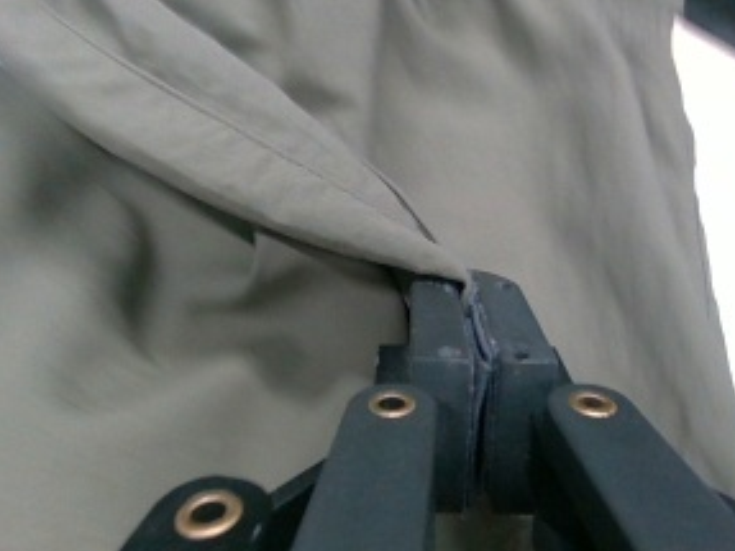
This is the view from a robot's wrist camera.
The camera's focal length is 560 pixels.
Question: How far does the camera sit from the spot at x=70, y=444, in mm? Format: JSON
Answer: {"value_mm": 104}

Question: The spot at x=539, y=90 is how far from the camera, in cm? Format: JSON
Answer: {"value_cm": 21.3}

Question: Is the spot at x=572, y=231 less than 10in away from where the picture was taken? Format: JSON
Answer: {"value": true}

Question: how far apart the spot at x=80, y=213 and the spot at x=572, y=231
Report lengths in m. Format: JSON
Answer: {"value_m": 0.150}

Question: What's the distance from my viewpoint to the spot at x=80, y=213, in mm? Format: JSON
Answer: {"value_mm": 148}

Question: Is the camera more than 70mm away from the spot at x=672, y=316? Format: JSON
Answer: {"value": true}

